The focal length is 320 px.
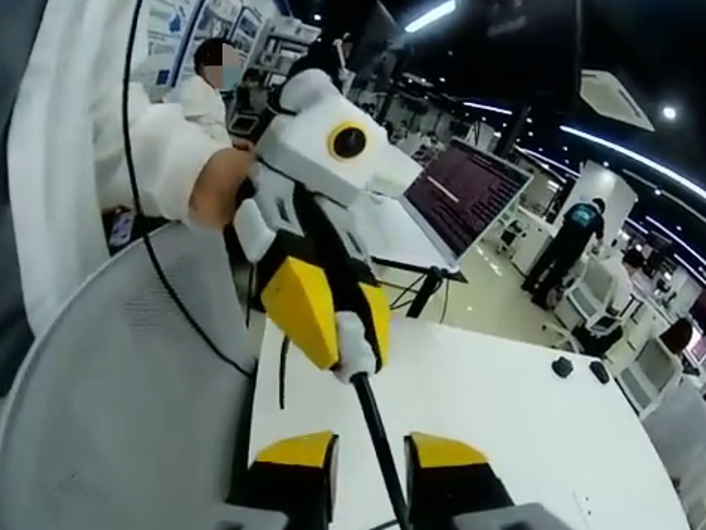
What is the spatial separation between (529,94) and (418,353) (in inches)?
20.82

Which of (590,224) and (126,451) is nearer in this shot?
(126,451)

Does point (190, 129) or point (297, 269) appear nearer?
point (297, 269)

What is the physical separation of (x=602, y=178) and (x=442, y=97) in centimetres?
328.2

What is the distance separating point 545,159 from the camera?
16.585 ft

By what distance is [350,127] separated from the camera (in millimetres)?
187

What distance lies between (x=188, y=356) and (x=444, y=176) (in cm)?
67.5

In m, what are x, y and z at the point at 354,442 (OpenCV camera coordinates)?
(-0.001, 0.238, 0.375)

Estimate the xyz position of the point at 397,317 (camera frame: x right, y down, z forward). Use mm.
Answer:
(96, 112, 666)

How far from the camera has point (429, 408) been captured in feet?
1.548

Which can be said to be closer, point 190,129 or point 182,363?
point 190,129

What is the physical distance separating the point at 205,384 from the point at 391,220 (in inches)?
21.08

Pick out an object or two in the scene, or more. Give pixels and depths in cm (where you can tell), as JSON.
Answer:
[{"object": "cable", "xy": [379, 451]}, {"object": "gland", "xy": [351, 366], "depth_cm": 12.5}]

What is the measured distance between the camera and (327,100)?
18.0 cm

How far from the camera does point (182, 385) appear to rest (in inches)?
10.30

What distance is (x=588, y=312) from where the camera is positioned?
2.058 m

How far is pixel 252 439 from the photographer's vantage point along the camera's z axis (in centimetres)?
32.8

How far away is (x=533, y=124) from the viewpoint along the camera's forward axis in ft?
15.486
